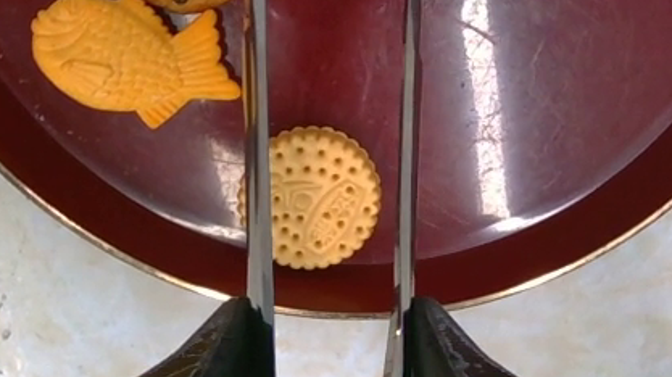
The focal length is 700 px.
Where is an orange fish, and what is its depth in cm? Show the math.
Pixel: (128, 66)
Opposite edges: (33, 36), (236, 82)
Span in pixels = sqrt((236 - 33)^2 + (82 - 36)^2) = 208 px
True span ≈ 6.2 cm
Distance = focal length * true span / span in pixels = 700 * 6.2 / 208 = 20.9 cm
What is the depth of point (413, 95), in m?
0.234
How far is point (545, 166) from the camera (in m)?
0.246
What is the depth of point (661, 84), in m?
0.240
